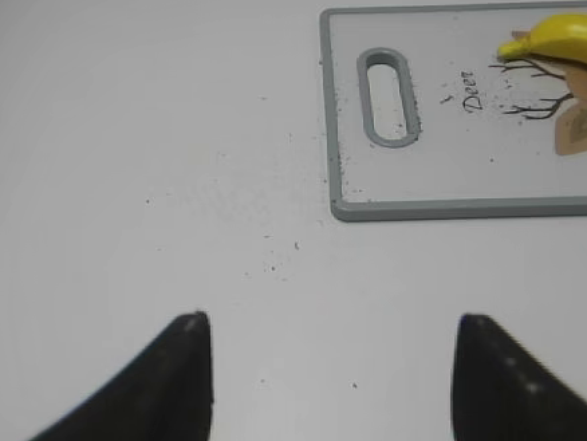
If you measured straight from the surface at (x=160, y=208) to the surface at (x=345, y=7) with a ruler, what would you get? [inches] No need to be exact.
About 10 inches, straight-line.
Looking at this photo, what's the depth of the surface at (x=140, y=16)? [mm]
572 millimetres, roughly.
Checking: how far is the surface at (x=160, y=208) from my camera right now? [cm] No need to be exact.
44 centimetres or so.
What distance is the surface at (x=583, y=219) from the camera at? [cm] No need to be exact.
Looks like 42 centimetres.
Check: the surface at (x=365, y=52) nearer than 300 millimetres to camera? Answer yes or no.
No.
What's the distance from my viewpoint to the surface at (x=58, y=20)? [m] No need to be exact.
It's roughly 0.57 metres from the lens.
